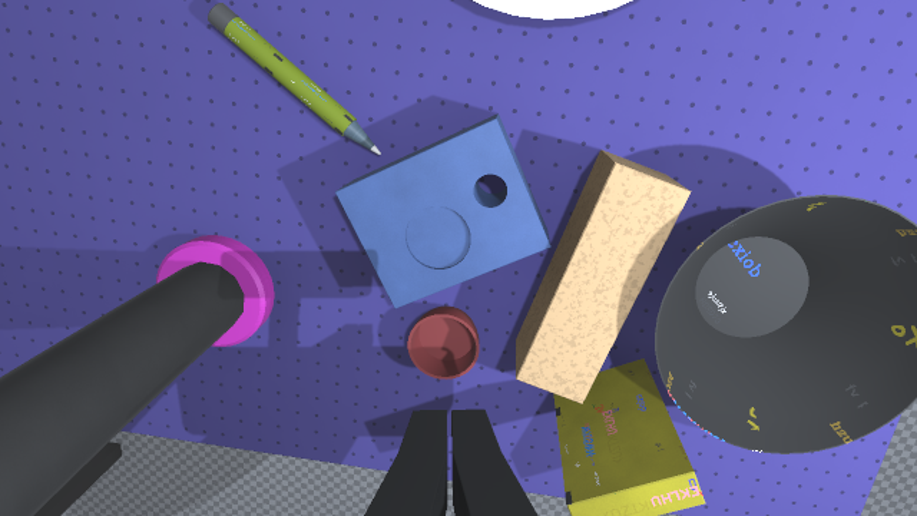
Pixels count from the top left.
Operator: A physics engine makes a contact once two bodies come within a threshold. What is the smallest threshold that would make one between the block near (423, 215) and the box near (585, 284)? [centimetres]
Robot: About 1.2 cm.
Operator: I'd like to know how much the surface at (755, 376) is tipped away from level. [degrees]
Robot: About 58°.
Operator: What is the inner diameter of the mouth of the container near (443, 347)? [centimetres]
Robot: About 5.1 cm.
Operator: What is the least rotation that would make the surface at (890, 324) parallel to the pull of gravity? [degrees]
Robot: About 30°.
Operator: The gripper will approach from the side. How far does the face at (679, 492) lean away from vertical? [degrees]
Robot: About 90°.
